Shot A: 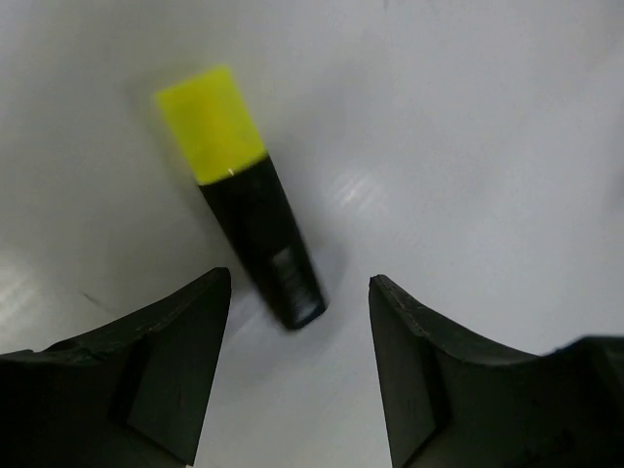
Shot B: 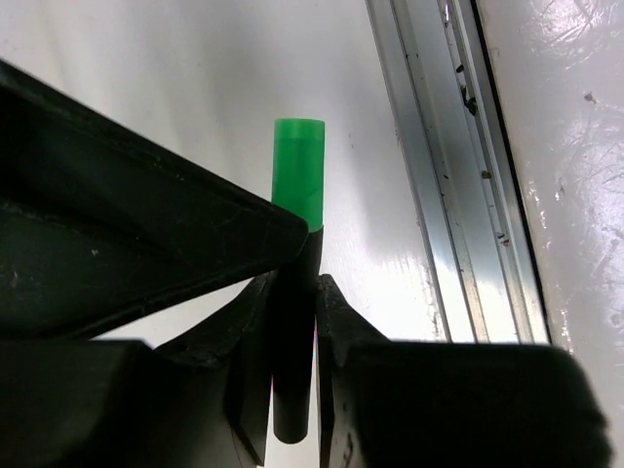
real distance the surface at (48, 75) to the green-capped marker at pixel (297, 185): 36.7 cm.
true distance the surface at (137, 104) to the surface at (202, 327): 29.9 cm.
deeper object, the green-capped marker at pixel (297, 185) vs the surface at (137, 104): The surface at (137, 104).
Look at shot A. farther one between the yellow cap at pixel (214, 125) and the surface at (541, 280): The surface at (541, 280).
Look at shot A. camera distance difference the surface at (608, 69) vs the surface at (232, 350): 7.5 cm.
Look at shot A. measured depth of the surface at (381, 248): 18.5 cm.
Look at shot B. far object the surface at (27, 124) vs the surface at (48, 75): The surface at (48, 75).
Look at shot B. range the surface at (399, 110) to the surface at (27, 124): 23.0 cm.
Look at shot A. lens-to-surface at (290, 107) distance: 14.8 cm.
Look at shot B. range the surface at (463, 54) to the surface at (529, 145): 7.3 cm.
